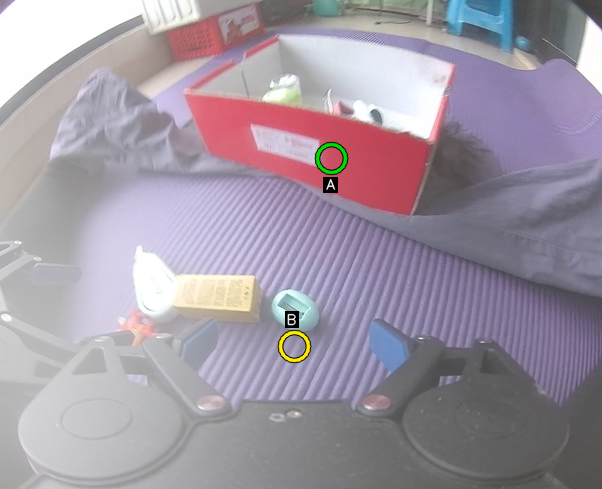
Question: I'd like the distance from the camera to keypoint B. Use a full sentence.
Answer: From the viewpoint of this photo, keypoint B is 21.8 cm away.

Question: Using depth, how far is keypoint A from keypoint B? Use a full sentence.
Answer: The estimated distance from keypoint B to keypoint A is 17.0 cm.

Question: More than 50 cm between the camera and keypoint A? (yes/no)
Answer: no

